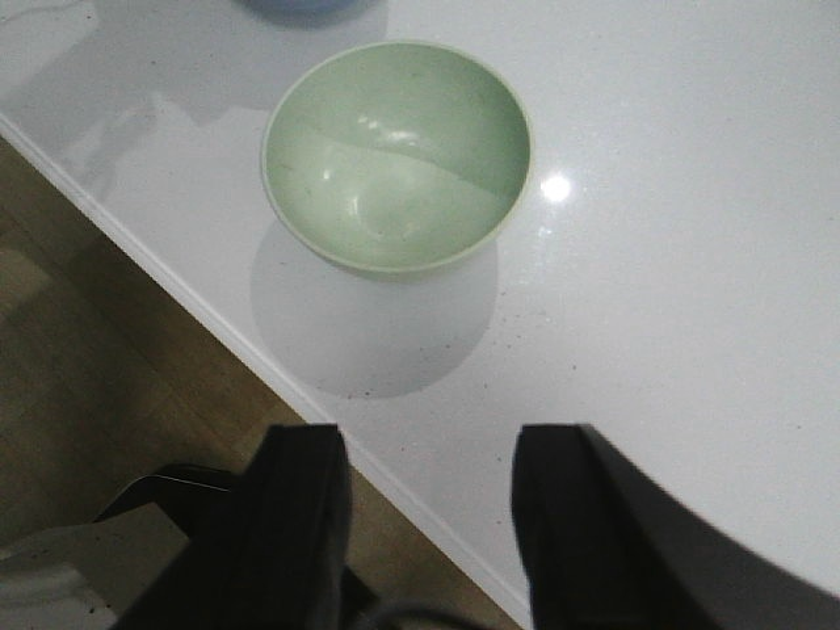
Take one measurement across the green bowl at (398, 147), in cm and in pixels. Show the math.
Real size ≈ 12.8 cm
Opposite edges: (263, 158), (529, 158)
Size in pixels = 529 - 263 = 266 px
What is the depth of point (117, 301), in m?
1.31
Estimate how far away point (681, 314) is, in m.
0.35
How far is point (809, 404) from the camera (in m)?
0.33
